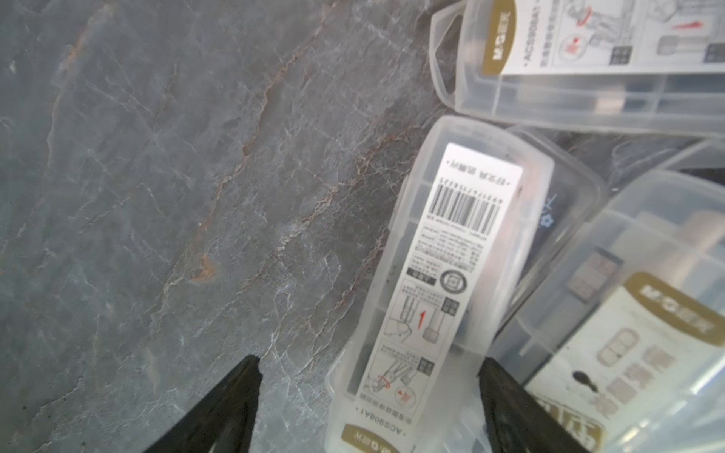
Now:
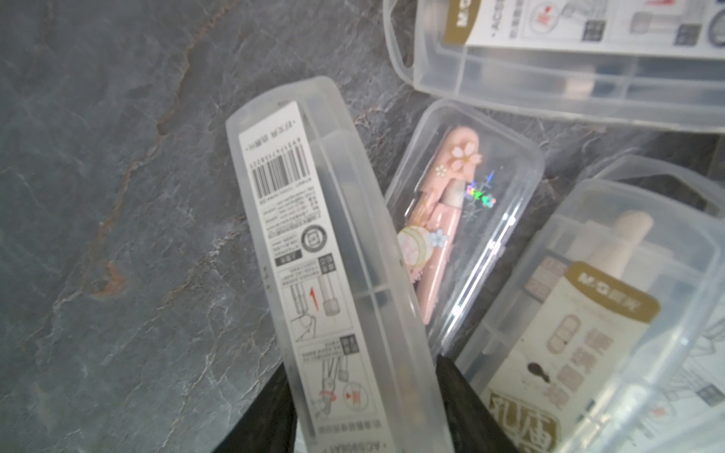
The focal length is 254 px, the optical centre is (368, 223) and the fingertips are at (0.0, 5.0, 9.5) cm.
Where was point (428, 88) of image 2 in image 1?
[468, 111]
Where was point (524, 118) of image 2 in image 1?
[556, 130]
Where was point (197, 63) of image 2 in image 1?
[273, 99]
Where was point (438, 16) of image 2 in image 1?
[476, 52]
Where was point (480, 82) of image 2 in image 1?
[515, 104]
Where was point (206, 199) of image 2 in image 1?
[276, 205]
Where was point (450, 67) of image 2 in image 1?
[487, 92]
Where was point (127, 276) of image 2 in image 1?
[215, 266]
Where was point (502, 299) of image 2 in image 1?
[540, 296]
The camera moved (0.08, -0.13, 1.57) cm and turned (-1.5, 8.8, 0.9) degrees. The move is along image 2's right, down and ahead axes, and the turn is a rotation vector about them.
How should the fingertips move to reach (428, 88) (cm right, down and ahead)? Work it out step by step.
Same point in image 1: (468, 111)
Lens distortion: small
With the camera's turn undone = (468, 111) rotated by (1.5, -8.8, -0.9) degrees = (424, 107)
Shift in y = 107 - 88 = 19 px
Pixels from centre = 107 - 223 = -116 px
Depth = (focal length * move down - pixels from centre * move ahead) / shift = (254 * (-0.13) - (-116) * 1.57) / 19 = (-33.02 - (-182.12)) / 19 = 149.1 / 19 = 7.8 cm
Right of the camera ≈ 1.9 cm
Down from the camera ≈ -3.9 cm
Offset = (right, down, depth) - fingertips = (1.9, -3.9, 7.8) - (0.0, 5.0, 9.5) = (1.9, -8.9, -1.7) cm
Between the fingers? no
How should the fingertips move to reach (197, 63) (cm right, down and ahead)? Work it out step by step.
Same point in image 1: (273, 99)
Lens distortion: small
With the camera's turn undone = (273, 99) rotated by (1.5, -8.8, -0.9) degrees = (221, 83)
Shift in x = 221 - 197 = 24 px
Pixels from centre = 221 - 368 = -147 px
Depth = (focal length * move right - pixels from centre * move ahead) / shift = (254 * 0.08 - (-147) * 1.57) / 24 = (20.32 - (-230.79)) / 24 = 251.11 / 24 = 10.5 cm
Right of the camera ≈ -7.1 cm
Down from the camera ≈ -6.2 cm
Offset = (right, down, depth) - fingertips = (-7.1, -6.2, 10.5) - (0.0, 5.0, 9.5) = (-7.1, -11.2, 1.0) cm
Between the fingers? no
